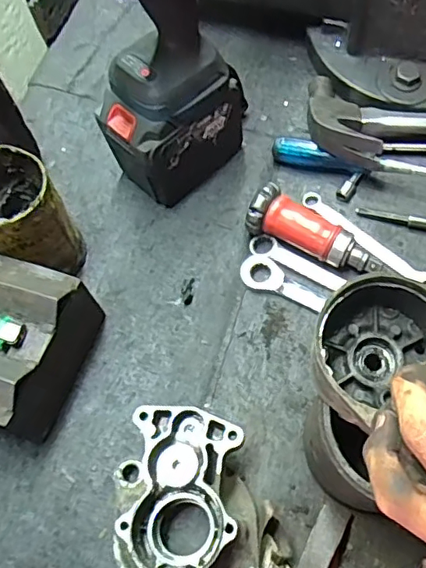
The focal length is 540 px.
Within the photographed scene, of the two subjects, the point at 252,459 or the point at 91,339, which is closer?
the point at 252,459

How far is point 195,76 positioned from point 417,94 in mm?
242

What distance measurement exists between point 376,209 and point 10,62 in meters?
0.557

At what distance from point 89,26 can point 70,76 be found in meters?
0.075

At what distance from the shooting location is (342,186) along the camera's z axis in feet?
1.747

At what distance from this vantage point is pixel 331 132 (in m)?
0.511

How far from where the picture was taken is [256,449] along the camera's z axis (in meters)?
0.452

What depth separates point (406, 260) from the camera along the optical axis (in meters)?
0.506

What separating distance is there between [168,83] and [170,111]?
0.022m

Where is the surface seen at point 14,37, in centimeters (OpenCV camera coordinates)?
(-26.1, -33.4, 79.0)

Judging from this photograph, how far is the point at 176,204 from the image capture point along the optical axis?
55.9cm

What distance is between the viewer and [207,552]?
39.6 cm

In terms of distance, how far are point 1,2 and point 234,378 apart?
59.6cm

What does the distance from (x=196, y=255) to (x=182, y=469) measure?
0.203m

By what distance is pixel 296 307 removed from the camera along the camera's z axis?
0.501 m

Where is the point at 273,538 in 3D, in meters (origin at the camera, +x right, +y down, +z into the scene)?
(0.049, 0.200, 0.422)

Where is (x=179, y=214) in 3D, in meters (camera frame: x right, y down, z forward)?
(-0.030, -0.070, 0.556)

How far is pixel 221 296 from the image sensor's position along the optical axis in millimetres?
511

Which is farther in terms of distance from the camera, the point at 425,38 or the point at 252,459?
the point at 425,38

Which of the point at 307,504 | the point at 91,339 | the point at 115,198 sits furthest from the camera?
the point at 115,198

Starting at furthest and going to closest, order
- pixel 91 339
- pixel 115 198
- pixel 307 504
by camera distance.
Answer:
pixel 115 198 > pixel 91 339 > pixel 307 504

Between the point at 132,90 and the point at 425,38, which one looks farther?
the point at 425,38

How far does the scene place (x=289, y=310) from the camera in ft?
1.646
